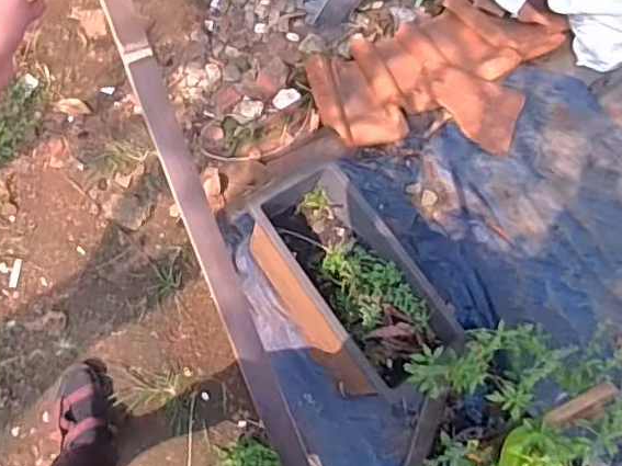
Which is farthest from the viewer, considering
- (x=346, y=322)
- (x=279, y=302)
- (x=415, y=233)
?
(x=415, y=233)

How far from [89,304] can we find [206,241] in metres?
1.103

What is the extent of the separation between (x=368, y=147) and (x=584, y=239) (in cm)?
60.6

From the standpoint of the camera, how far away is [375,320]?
4.345 feet

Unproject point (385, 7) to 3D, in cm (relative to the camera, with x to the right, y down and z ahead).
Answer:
(22.8, -70.0, 194.6)

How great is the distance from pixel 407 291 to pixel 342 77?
0.722 meters

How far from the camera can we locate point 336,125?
1.680 metres

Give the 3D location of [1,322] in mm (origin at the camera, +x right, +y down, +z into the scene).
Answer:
(-757, 221, 1454)

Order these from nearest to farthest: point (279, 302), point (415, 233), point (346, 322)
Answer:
1. point (346, 322)
2. point (279, 302)
3. point (415, 233)

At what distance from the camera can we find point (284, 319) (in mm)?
1462

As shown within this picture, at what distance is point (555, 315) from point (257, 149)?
87.8 cm

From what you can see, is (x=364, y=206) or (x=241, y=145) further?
(x=241, y=145)

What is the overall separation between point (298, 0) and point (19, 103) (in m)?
0.881

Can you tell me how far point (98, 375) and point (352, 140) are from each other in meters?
0.883

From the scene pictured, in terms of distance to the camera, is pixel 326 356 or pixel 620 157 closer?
pixel 326 356

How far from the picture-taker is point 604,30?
1.815m

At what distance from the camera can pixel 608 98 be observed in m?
1.892

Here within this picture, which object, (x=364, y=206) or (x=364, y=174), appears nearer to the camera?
(x=364, y=206)

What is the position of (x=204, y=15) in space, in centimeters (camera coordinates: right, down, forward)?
(-32.0, -65.3, 183.7)

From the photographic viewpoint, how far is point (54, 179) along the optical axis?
1.595 metres

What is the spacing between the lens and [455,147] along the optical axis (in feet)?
5.637

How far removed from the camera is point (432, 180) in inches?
67.31

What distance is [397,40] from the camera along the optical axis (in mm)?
1883
